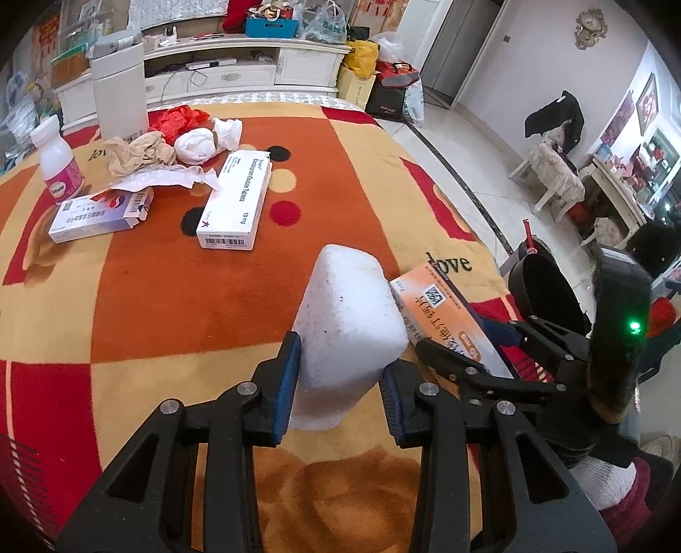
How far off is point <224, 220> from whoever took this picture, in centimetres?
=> About 18.1 centimetres.
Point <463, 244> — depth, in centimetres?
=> Somewhere near 27.5 centimetres.
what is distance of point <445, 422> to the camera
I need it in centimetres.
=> It's 6.0 centimetres away.
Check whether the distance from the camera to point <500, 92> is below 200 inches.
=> Yes.
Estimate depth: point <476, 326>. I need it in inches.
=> The depth is 7.3 inches.
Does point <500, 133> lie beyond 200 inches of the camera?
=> No.
